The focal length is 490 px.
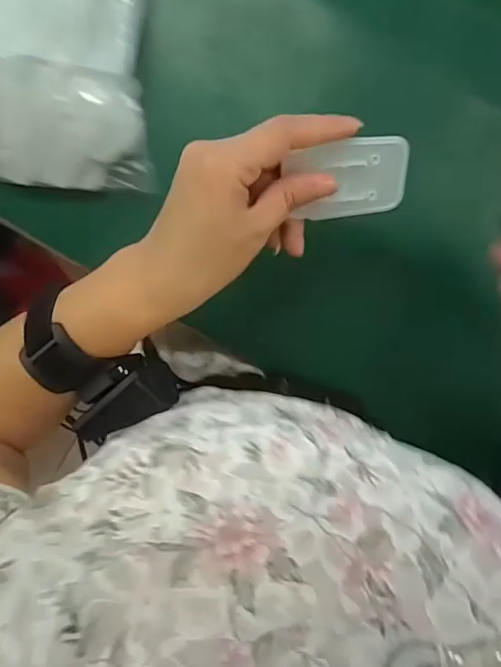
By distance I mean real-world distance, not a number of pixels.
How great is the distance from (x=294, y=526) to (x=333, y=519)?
1.9cm

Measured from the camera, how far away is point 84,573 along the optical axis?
0.536 ft

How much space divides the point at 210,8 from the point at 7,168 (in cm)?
18.0

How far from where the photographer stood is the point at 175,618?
169 mm

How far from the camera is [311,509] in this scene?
203mm

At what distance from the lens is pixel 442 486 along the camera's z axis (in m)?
0.237

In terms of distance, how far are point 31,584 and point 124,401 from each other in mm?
138

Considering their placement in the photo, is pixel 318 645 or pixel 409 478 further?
pixel 409 478

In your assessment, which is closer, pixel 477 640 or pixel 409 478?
pixel 477 640

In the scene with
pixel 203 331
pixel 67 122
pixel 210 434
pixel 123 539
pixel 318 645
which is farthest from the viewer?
pixel 203 331

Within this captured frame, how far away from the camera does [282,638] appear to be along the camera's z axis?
0.166 m

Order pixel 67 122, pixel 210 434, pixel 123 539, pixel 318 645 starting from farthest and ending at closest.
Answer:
1. pixel 67 122
2. pixel 210 434
3. pixel 123 539
4. pixel 318 645

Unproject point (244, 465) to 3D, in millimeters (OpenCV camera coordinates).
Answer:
(-3, 57, 215)

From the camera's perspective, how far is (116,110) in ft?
1.096

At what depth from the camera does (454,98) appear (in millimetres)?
377

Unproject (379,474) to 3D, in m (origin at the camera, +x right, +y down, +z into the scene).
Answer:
(0.059, 0.065, 0.227)

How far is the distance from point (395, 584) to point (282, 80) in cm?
32.6

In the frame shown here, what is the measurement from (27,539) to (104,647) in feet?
0.158

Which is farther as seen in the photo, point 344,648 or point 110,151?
point 110,151

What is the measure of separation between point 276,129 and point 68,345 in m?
0.159

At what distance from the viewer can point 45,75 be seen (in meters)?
0.317

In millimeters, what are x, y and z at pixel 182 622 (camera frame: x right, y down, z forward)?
(-23, 99, 168)

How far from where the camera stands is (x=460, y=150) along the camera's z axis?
38.7 centimetres
